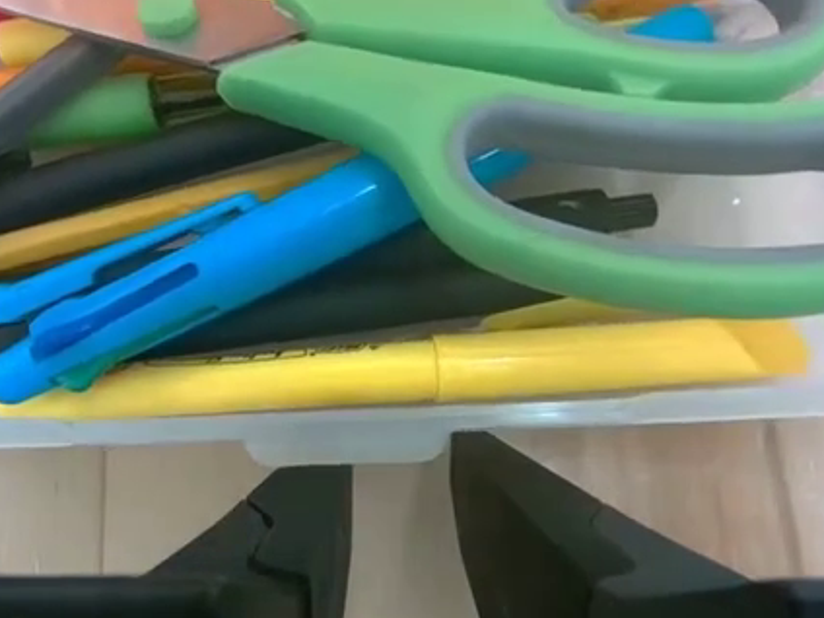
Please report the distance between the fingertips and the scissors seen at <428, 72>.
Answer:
60mm
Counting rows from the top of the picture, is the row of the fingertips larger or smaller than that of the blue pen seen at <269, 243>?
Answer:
Larger
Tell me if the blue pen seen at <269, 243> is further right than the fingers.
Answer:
Nope
